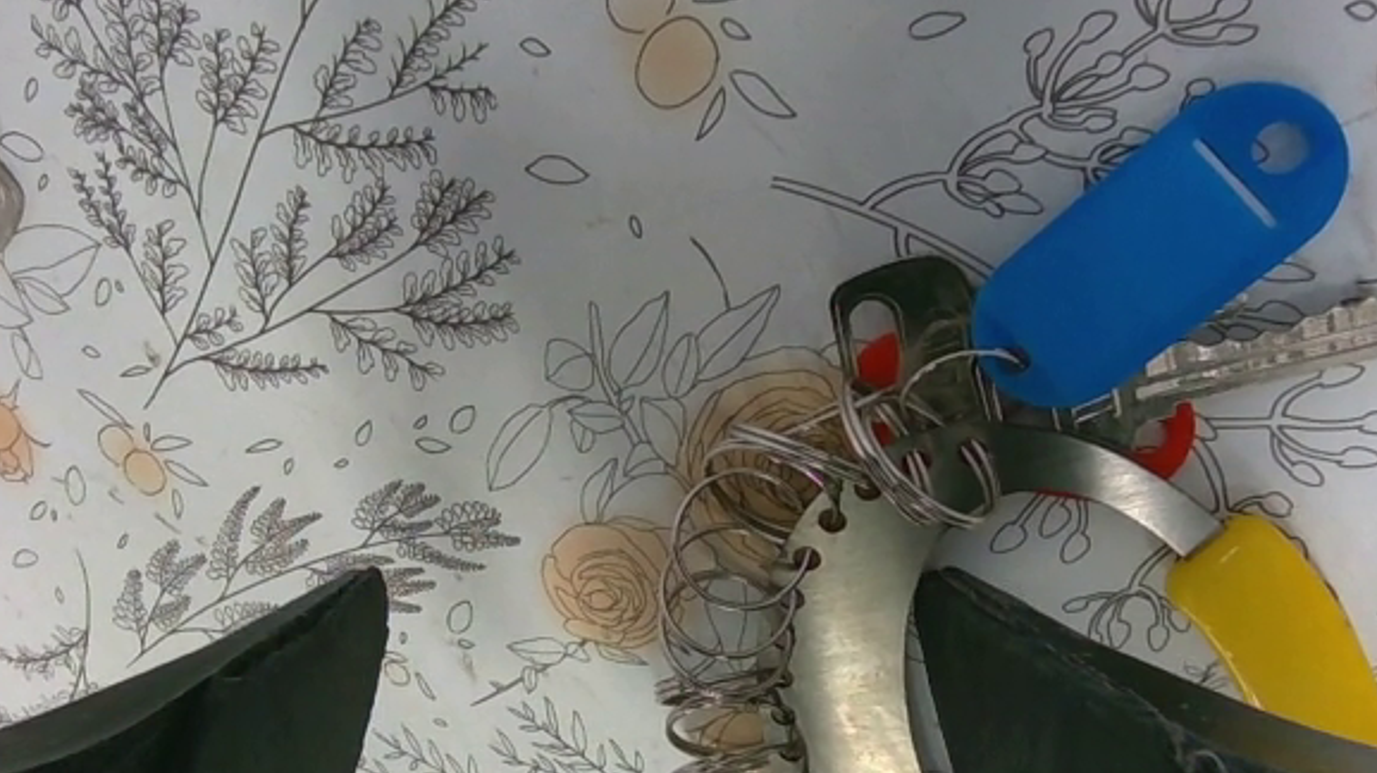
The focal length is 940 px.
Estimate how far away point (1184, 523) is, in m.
0.14
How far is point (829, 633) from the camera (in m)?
0.16
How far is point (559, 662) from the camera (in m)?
0.18
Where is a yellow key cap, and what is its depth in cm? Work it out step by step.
Pixel: (1249, 588)
Opposite edges: (1239, 687), (1343, 610)
Apparent size = sqrt((1343 - 1239)**2 + (687 - 610)**2) = 129 px
True size ~ 1.7 cm
Depth = focal length * true size / apparent size = 940 * 1.7 / 129 = 12.4 cm
